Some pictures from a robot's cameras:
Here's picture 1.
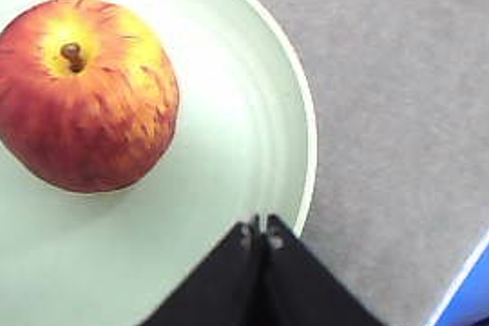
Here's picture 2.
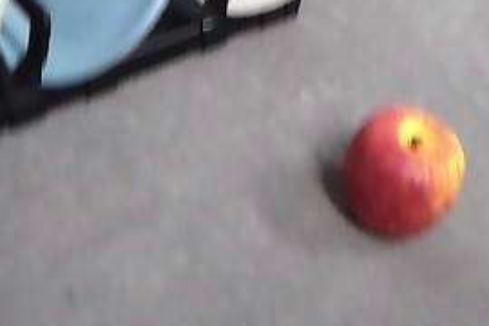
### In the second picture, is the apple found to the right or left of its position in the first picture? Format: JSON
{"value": "right"}

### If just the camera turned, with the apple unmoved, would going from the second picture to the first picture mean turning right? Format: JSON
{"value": "yes"}

